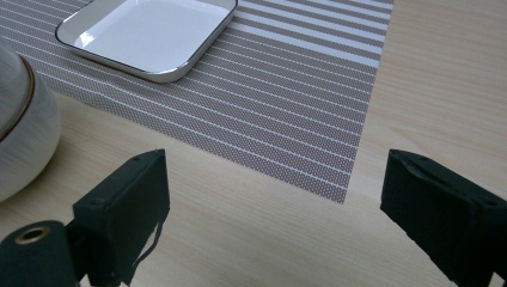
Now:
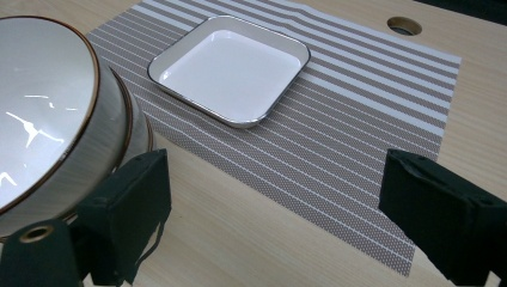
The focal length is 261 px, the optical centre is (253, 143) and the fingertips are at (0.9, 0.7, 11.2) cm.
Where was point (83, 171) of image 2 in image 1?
out of view
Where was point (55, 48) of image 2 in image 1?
out of view
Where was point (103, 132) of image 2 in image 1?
out of view
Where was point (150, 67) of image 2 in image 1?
[58, 31]
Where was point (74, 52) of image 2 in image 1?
out of view
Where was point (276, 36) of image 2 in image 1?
out of view
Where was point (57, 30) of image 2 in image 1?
out of view
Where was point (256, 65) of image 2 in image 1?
[181, 20]
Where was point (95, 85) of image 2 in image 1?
out of view
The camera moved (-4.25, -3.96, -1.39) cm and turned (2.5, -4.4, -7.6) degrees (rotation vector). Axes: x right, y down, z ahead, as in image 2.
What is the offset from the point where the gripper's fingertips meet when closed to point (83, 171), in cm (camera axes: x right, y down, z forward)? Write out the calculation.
In image 1: out of view, so can't triangulate
Depth ≈ 12.9 cm
Right of the camera = (x − centre x) × depth ÷ focal length = (83 − 253) × 12.9 ÷ 261 = -8.4 cm
Down from the camera = (y − centre y) × depth ÷ focal length = (171 − 143) × 12.9 ÷ 261 = 1.4 cm
From the fingertips = (right, down, depth) − fingertips = (-8.4, 1.4, 12.9) − (0.9, 0.7, 11.2) = (-9.3, 0.7, 1.7) cm
Would the fingertips close on that exact spot? no
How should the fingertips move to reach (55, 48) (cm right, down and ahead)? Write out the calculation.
In image 1: out of view, so can't triangulate
Depth ≈ 13.7 cm
Right of the camera = (x − centre x) × depth ÷ focal length = (55 − 253) × 13.7 ÷ 261 = -10.4 cm
Down from the camera = (y − centre y) × depth ÷ focal length = (48 − 143) × 13.7 ÷ 261 = -5.0 cm
From the fingertips = (right, down, depth) − fingertips = (-10.4, -5.0, 13.7) − (0.9, 0.7, 11.2) = (-11.3, -5.7, 2.5) cm
Would the fingertips close on that exact spot? no
